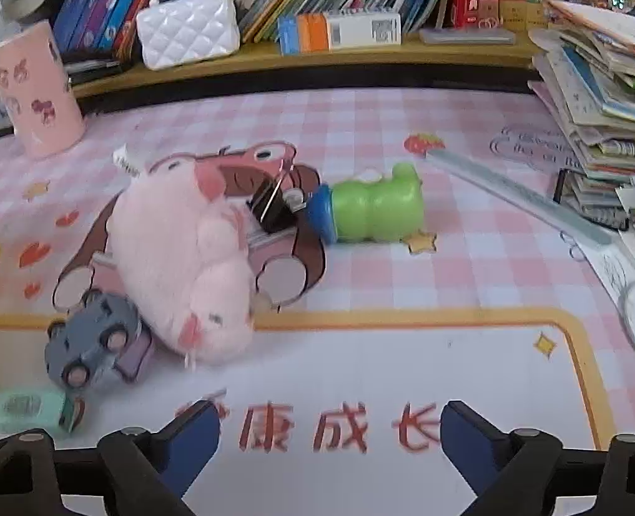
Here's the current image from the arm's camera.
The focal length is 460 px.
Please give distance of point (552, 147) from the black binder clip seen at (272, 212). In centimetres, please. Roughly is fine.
28 centimetres.

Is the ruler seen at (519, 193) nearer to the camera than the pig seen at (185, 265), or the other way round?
The pig.

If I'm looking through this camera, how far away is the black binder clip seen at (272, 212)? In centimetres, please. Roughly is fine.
33 centimetres.

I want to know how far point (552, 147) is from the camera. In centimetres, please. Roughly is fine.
40 centimetres.

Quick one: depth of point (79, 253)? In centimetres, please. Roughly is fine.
34 centimetres.

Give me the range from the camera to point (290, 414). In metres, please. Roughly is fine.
0.23 metres.

